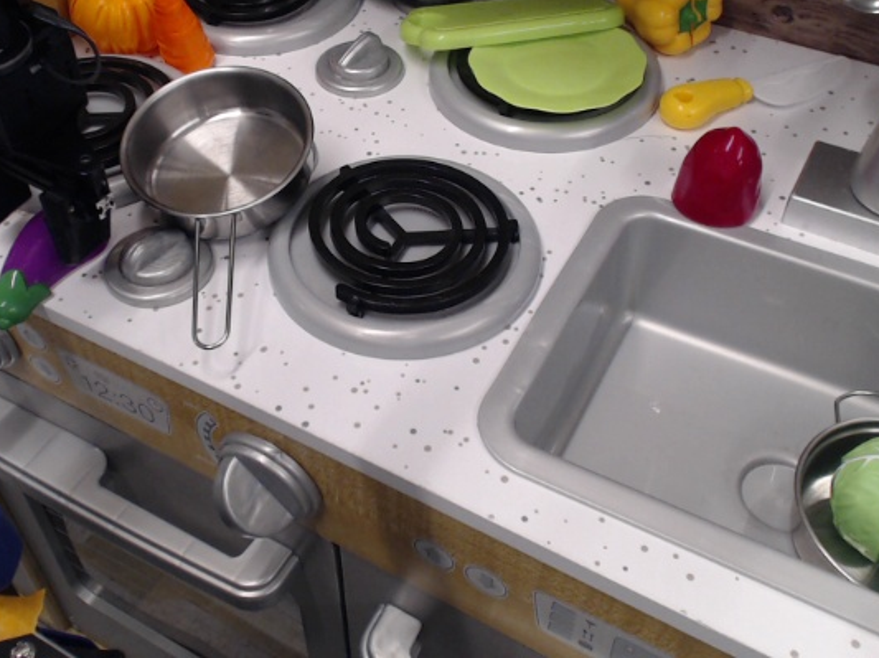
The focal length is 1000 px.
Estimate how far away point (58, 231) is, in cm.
46.0
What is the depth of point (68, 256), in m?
0.474
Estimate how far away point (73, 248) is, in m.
0.465
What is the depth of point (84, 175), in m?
0.432
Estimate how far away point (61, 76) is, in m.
0.446
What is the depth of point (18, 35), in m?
0.422
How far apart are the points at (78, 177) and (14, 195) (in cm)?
8.1
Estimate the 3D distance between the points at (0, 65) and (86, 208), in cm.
7.4
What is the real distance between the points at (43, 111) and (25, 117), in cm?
1.0
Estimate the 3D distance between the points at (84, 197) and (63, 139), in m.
0.027
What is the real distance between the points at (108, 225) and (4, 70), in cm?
9.6
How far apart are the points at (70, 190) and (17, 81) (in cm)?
5.1
